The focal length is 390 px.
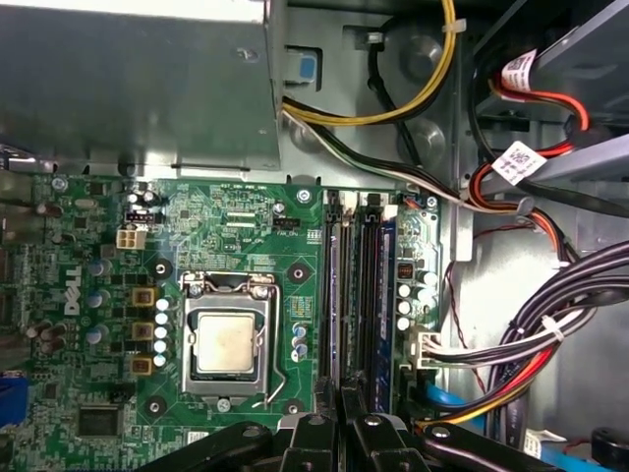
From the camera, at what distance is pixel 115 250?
0.207 metres

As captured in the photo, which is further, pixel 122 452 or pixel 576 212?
pixel 122 452

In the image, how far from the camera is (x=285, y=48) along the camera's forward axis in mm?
229

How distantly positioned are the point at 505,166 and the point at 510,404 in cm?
10.5

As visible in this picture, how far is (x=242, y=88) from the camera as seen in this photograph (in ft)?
0.360

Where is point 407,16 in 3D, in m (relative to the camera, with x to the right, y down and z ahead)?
(0.057, -0.136, 0.233)

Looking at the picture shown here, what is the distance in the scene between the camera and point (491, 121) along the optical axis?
0.233 meters

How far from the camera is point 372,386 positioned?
202 mm

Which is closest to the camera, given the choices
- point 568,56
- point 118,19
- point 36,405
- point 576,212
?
point 118,19

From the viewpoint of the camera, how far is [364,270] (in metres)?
0.212

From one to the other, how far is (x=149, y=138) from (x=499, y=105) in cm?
18.2

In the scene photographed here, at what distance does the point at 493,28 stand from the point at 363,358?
19.3 cm

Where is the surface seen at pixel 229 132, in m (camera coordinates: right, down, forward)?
(-0.033, -0.043, 0.154)

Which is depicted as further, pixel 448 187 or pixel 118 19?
pixel 448 187

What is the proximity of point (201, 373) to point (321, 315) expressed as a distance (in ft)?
0.236

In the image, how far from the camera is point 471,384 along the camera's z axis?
0.766 feet

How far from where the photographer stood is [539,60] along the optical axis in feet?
0.550

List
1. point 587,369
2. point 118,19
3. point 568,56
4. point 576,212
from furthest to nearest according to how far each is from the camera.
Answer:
point 587,369 → point 576,212 → point 568,56 → point 118,19

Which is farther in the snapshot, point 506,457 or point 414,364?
point 414,364

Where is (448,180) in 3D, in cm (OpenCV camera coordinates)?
(8.2, -3.7, 23.5)

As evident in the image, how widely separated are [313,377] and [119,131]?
0.155m

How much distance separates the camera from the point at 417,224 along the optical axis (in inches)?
8.78

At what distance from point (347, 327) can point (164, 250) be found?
10.9 centimetres
